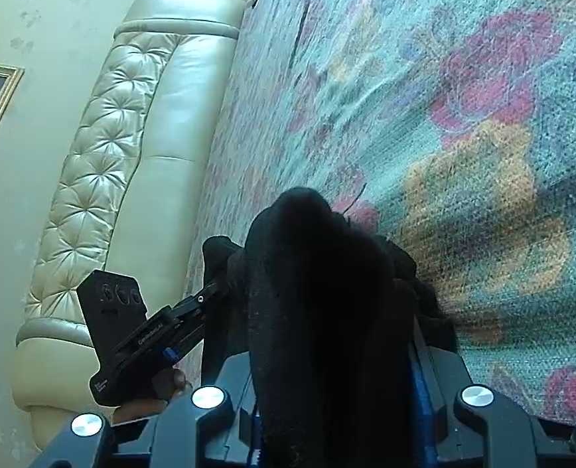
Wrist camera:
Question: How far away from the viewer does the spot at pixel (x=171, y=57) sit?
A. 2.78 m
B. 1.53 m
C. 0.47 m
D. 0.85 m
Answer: B. 1.53 m

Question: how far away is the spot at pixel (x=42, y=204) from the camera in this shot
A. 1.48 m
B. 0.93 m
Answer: A. 1.48 m

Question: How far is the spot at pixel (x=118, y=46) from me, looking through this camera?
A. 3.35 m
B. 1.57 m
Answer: B. 1.57 m

